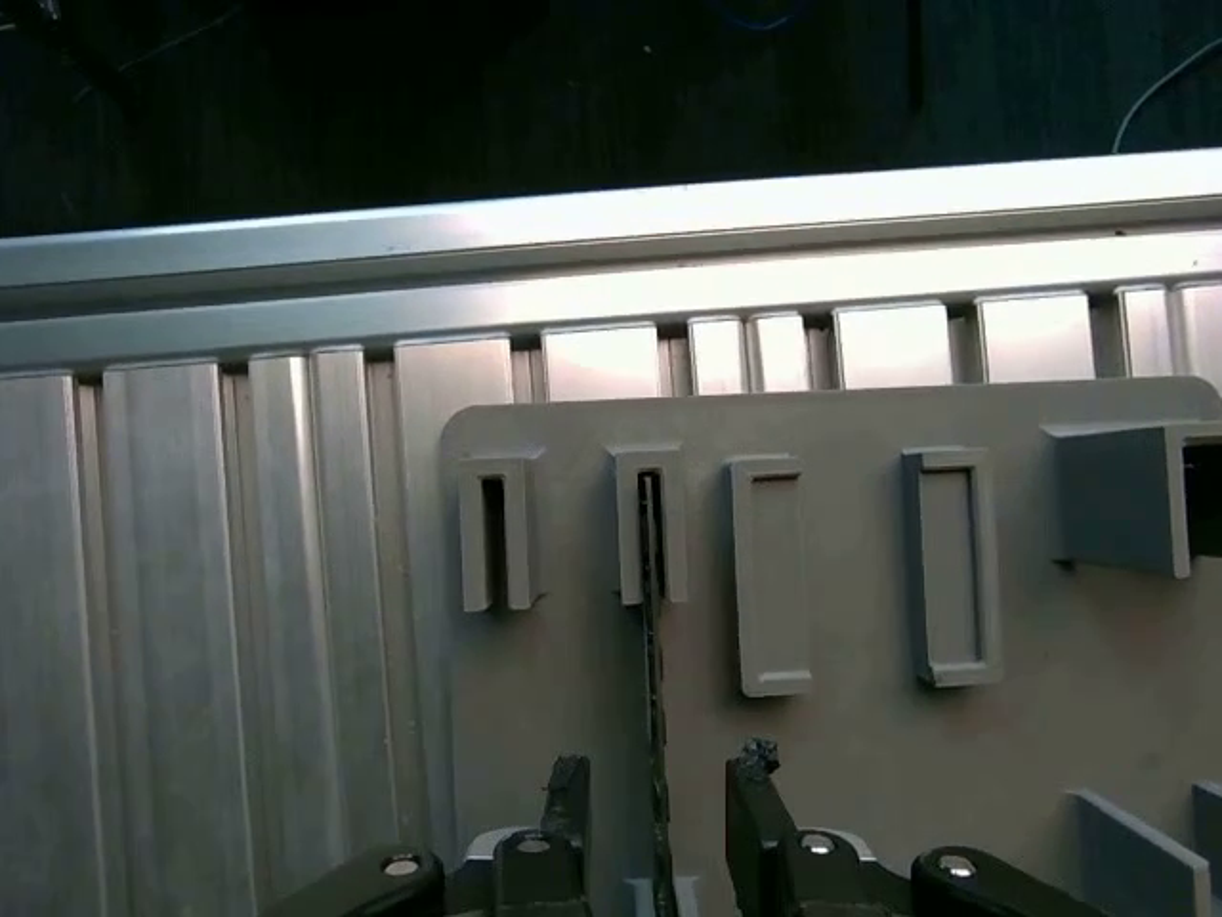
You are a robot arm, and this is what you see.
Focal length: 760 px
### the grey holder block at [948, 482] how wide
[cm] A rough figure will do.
That'd be about 2 cm.

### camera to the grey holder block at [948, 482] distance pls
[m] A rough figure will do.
Roughly 0.19 m.

